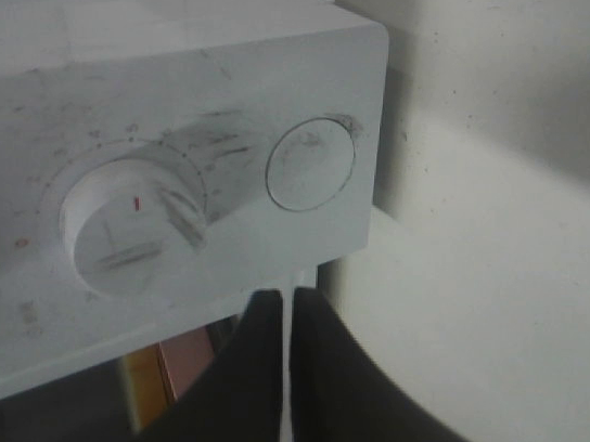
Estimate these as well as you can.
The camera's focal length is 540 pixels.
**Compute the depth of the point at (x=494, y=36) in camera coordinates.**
Roughly 160 mm from the viewpoint.

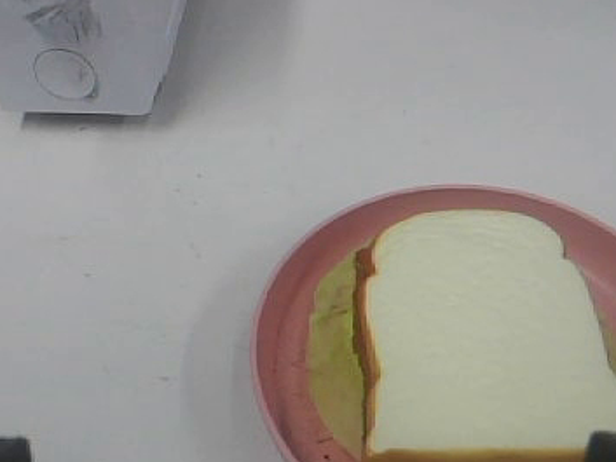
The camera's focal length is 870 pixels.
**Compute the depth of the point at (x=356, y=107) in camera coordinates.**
Roughly 561 mm from the viewpoint.

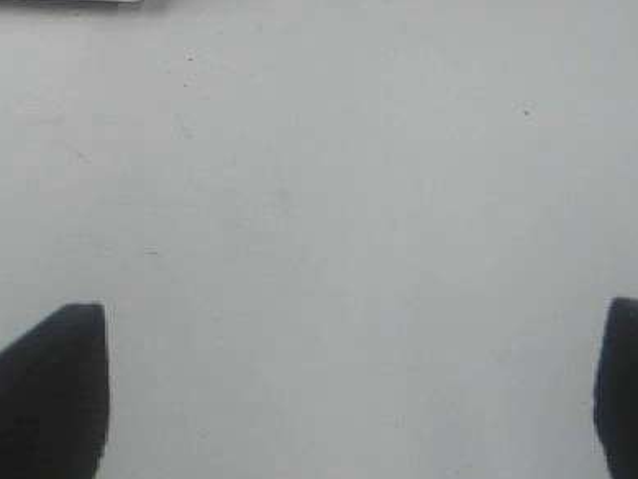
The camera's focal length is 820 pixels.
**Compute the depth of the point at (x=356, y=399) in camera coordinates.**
Roughly 383 mm from the viewpoint.

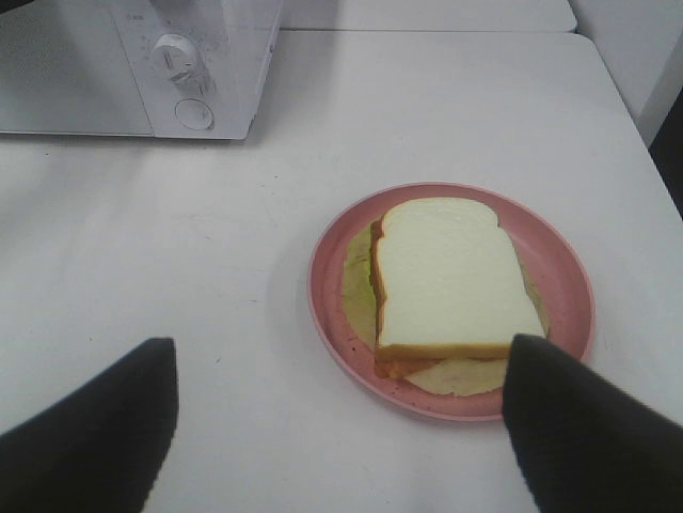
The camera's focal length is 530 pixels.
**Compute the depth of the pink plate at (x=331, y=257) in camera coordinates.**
Roughly 432 mm from the viewpoint.

